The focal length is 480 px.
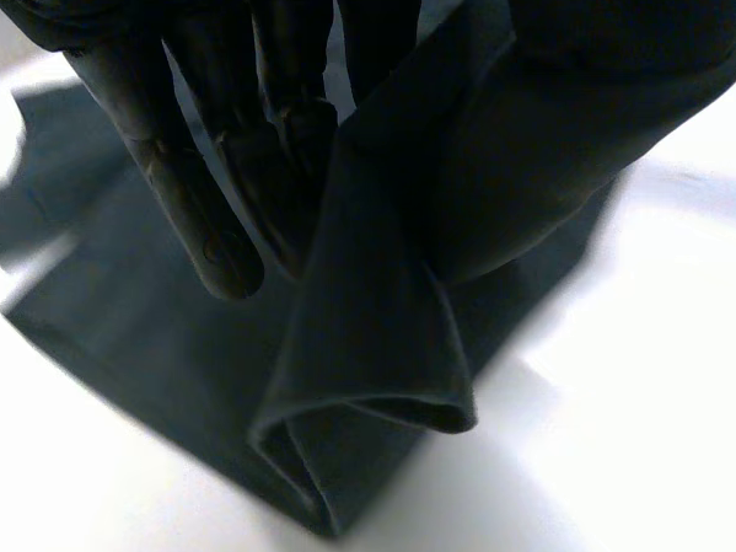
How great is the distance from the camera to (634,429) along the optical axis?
10.17 inches

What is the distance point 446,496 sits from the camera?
247mm

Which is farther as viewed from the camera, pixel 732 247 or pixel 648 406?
pixel 732 247

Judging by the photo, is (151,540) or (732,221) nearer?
(151,540)

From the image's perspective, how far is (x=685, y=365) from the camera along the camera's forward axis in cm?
27.6

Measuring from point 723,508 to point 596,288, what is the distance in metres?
0.133

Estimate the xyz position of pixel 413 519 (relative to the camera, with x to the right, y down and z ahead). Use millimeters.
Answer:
(23, 124, 243)

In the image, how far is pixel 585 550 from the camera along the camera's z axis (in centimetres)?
22.8

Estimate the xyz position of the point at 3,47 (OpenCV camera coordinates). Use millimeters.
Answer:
(-469, -294, 613)

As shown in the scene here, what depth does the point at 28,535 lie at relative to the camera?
10.08 inches

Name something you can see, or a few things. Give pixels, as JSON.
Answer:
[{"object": "cloth", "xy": [372, 354]}]

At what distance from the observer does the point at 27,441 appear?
28.6 cm

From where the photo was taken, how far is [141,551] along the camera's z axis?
247mm

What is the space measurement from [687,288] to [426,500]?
21.1 centimetres

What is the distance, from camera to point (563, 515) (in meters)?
0.238

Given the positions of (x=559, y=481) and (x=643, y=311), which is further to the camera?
(x=643, y=311)

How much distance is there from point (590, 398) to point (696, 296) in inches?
4.01

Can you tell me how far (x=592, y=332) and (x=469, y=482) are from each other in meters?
0.120
